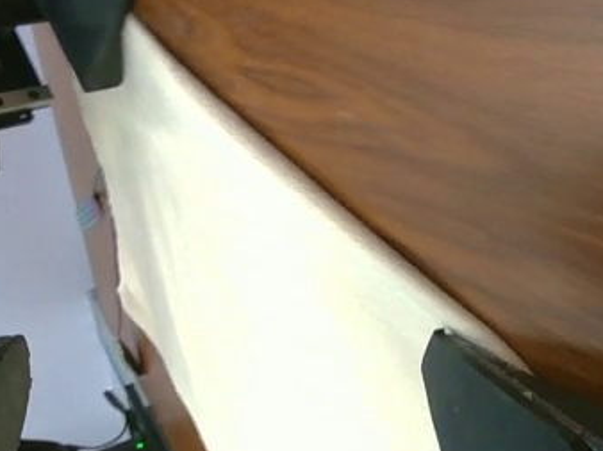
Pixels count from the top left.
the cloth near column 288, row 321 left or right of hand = Right
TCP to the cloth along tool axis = 2.1 inches
